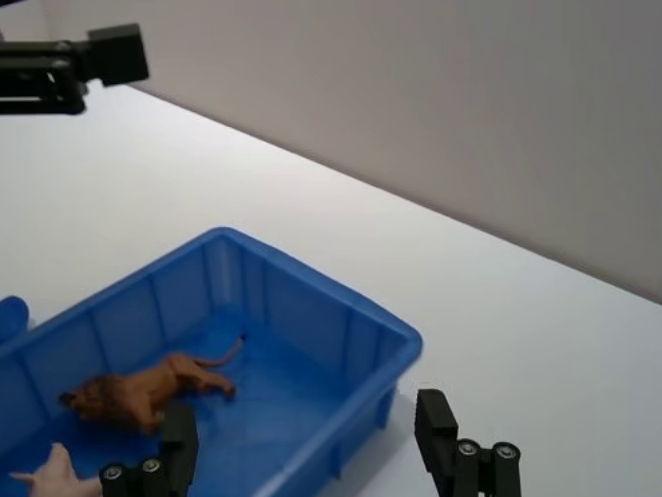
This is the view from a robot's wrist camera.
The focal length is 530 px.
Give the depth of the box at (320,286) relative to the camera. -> 13.5 inches.
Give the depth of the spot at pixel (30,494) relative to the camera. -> 10.0 inches.
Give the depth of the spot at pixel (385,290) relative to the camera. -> 17.9 inches.
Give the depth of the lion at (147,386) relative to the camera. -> 12.5 inches.
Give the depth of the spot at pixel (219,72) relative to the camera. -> 26.7 inches.
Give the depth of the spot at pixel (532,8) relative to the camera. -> 17.0 inches.
